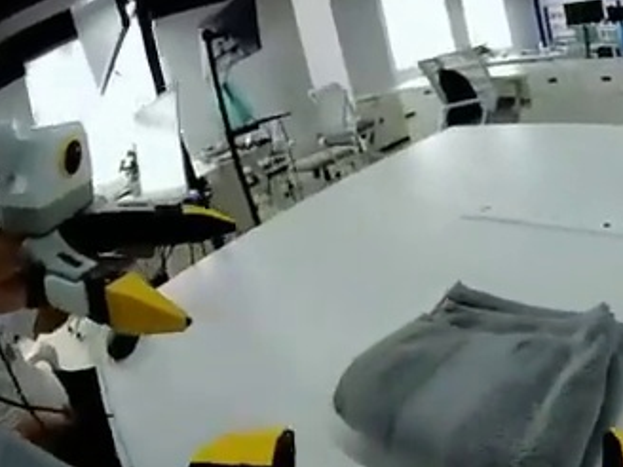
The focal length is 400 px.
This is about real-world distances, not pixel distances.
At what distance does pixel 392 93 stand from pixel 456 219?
3.87 meters

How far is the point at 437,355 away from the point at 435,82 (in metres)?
2.55

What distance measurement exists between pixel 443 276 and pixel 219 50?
2.02 metres

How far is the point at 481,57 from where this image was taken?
105.46 inches

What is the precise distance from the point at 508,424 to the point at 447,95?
2.62 metres

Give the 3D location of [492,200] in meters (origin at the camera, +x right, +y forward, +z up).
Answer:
(0.294, 0.606, 0.058)

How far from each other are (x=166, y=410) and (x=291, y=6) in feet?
18.04

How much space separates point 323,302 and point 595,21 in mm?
6030

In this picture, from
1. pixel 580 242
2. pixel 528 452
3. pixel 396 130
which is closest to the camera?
pixel 528 452

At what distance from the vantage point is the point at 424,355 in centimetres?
29.0

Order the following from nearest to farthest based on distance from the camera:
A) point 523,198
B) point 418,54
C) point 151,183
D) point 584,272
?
point 584,272 < point 523,198 < point 151,183 < point 418,54

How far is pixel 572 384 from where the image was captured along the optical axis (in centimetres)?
19.9

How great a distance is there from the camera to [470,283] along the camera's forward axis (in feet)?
1.39

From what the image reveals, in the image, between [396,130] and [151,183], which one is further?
[396,130]

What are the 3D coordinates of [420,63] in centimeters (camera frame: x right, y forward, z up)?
(66.4, 244.1, 114.9)

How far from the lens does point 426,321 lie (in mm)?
340

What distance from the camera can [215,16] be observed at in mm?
1963

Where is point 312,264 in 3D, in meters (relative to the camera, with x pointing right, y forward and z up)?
(0.001, 0.623, -0.048)

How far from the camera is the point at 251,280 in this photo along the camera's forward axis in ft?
2.15

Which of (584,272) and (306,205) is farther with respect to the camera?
(306,205)

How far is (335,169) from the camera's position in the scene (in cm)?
385.7

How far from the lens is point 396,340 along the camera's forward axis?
12.55 inches

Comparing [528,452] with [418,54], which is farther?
[418,54]
